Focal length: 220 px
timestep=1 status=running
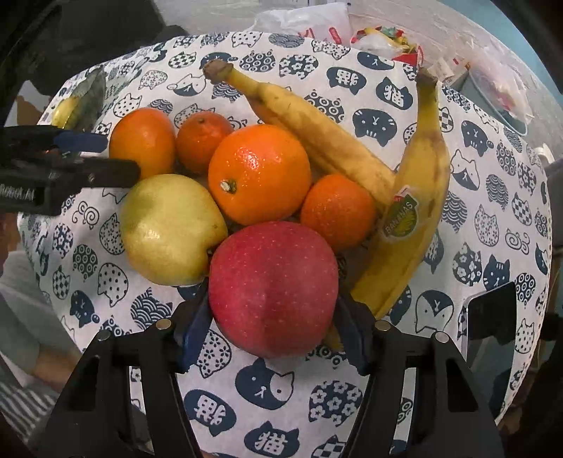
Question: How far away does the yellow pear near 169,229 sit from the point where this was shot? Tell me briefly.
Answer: About 102 mm from the camera.

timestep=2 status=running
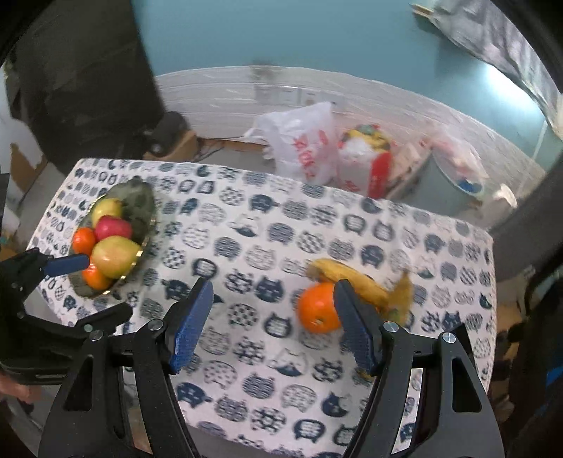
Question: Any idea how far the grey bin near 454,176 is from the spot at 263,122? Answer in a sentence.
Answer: They're about 665 mm apart.

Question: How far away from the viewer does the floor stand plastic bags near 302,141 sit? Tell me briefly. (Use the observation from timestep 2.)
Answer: Approximately 680 mm.

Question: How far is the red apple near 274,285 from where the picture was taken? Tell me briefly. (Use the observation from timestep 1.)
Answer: About 83 mm from the camera.

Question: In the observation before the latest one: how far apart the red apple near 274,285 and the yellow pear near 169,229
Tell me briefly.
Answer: About 61 mm.

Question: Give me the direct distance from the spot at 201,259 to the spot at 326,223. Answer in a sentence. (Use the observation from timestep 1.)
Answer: I'd say 70 mm.

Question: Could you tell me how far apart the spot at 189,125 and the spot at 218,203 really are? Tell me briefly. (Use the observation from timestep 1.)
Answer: Approximately 65 mm.

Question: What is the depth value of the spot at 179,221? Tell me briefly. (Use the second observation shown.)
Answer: Roughly 330 mm.

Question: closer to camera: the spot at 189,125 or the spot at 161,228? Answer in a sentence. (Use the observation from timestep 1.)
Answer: The closer one is the spot at 161,228.

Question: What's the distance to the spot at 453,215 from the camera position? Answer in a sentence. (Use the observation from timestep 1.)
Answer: It's 137 mm away.

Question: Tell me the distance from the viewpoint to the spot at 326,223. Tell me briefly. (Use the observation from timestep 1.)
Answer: 117 mm.

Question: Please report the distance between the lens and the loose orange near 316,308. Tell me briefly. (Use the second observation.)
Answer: Looks like 230 mm.

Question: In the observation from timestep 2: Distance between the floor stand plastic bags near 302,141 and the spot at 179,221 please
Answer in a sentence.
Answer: I get 514 mm.

